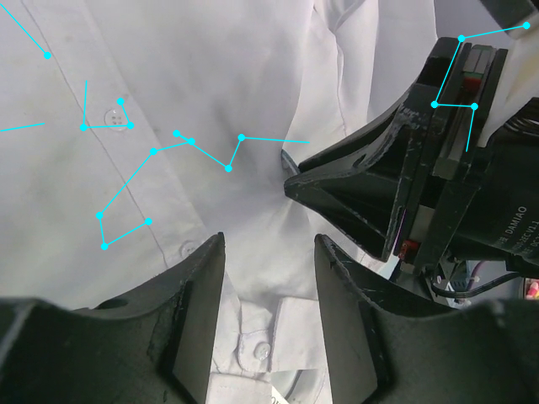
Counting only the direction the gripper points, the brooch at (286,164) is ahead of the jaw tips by 8.9 cm.
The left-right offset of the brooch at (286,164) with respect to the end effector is 1.2 cm right.
